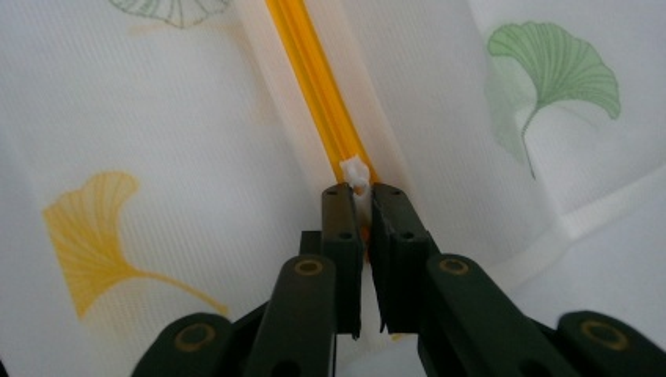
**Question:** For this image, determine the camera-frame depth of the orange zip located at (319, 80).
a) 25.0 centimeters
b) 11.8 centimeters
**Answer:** b

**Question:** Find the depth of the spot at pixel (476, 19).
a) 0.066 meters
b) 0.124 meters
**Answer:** b

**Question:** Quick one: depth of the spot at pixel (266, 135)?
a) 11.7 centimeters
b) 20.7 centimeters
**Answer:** a

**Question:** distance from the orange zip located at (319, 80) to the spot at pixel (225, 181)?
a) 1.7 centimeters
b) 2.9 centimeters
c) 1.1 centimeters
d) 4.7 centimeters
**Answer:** d

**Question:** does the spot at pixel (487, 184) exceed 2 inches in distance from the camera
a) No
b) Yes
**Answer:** b

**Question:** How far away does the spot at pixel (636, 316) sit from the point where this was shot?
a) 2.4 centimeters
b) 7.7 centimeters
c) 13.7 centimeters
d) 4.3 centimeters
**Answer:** c

